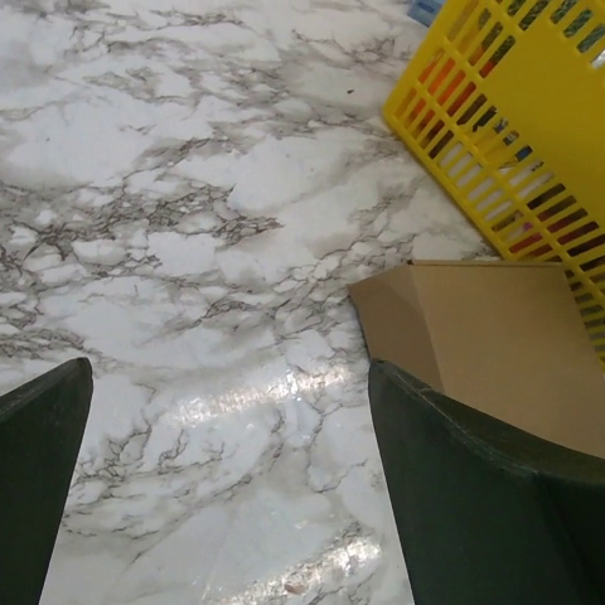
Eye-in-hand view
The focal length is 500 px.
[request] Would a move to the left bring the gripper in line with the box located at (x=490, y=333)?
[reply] nope
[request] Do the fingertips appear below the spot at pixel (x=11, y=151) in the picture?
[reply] yep
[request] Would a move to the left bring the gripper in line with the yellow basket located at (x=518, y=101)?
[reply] nope
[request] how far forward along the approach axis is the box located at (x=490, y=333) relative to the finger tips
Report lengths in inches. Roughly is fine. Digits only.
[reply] 7
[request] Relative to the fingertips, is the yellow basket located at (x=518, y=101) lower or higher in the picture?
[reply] higher
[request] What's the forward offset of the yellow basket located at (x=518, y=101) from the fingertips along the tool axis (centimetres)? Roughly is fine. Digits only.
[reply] 33
